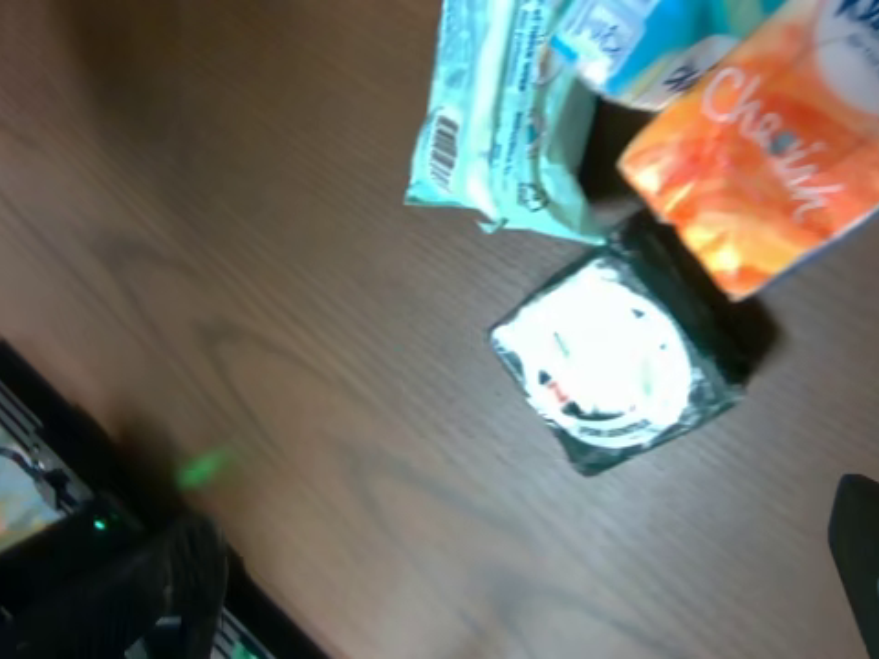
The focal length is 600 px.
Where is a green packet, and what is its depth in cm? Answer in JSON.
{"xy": [511, 107], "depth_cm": 16.1}
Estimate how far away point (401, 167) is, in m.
0.231
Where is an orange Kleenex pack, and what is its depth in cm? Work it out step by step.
Location: (867, 85)
Opposite edges: (756, 34), (877, 208)
Size in pixels = sqrt((877 - 756)^2 + (208 - 34)^2) = 212 px
True size ≈ 4.9 cm
Depth = focal length * true size / size in pixels = 600 * 4.9 / 212 = 13.9 cm
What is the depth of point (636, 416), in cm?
18.7
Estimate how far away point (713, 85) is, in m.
0.141
